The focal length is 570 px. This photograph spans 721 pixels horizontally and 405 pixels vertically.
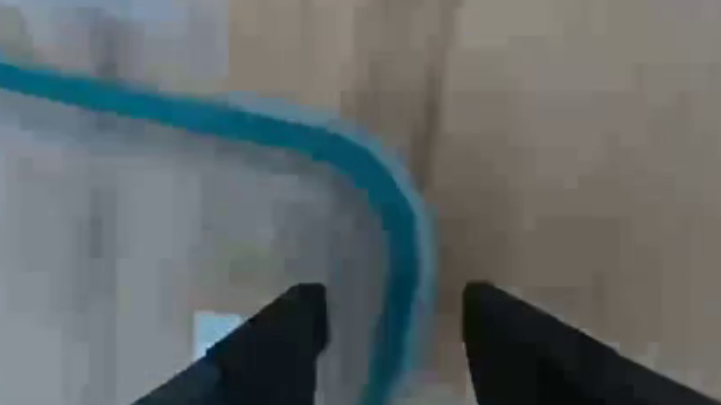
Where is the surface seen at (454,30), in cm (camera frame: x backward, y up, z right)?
(-10.9, 3.3, 1.8)

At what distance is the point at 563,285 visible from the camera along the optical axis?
0.108 meters

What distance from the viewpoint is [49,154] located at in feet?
0.391

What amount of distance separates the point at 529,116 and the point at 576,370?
0.053 metres

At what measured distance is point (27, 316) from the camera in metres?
0.121

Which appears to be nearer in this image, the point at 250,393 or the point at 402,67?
the point at 250,393

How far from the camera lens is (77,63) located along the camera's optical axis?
11.8cm

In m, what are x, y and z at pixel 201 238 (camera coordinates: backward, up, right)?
(-0.116, -0.007, -0.033)

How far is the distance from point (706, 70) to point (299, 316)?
0.085 metres

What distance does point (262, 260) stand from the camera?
11.5 centimetres

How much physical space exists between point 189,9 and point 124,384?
0.080 m

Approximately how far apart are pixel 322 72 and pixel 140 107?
0.128 feet

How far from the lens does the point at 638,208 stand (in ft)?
0.347

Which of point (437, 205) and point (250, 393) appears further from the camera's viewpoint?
point (437, 205)

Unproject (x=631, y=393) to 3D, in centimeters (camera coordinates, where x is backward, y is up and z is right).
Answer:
(-6.4, -2.2, 3.1)

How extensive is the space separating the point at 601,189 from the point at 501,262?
23mm

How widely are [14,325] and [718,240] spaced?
14.4cm

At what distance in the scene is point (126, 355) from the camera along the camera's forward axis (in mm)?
119

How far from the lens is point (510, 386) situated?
8.5cm

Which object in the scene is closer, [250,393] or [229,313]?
[250,393]

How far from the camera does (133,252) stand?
4.65 inches
